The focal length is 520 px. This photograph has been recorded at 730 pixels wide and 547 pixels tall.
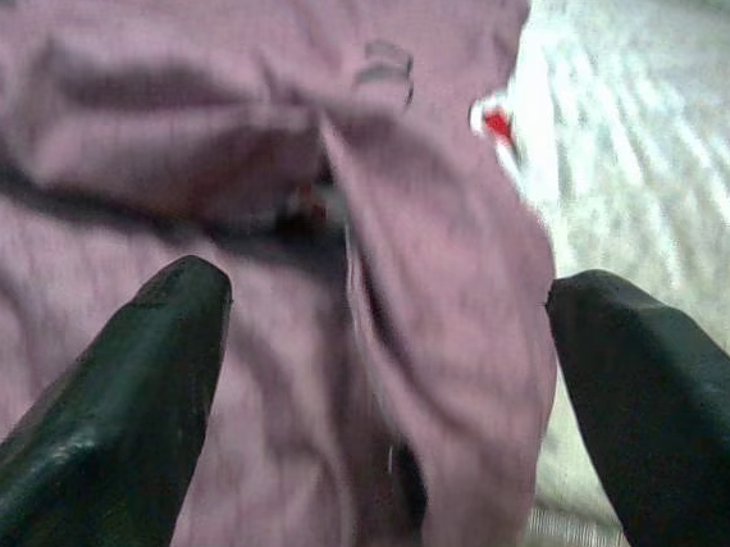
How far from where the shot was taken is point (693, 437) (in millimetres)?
63

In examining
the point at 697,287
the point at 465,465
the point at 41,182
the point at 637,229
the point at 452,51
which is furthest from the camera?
the point at 452,51

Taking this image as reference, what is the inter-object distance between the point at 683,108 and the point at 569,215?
33.9 centimetres

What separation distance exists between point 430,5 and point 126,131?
18.77 inches

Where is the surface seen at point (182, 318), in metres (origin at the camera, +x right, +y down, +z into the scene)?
(-0.027, 0.007, 0.075)

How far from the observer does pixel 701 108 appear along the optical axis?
0.577 m

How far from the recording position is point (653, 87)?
0.604 m

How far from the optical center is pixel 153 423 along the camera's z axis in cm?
6.4

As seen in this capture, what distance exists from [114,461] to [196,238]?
14.7cm

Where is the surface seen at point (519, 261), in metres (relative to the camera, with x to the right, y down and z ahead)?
(0.056, -0.004, 0.191)

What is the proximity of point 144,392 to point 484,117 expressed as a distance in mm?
321

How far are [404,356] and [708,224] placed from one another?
31.5 centimetres

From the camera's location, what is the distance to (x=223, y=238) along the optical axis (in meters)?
0.198

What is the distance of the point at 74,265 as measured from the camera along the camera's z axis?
179 mm

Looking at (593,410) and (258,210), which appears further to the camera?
(258,210)

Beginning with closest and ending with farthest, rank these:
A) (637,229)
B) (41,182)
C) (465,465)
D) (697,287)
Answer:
(465,465)
(41,182)
(697,287)
(637,229)

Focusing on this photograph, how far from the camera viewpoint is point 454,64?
41.4cm

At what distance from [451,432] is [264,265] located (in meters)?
0.088

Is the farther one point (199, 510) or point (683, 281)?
point (683, 281)

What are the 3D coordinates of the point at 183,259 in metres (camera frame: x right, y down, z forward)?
(-0.034, -0.003, 0.098)

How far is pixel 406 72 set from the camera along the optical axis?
37.4 centimetres

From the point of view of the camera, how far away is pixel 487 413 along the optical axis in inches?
5.85
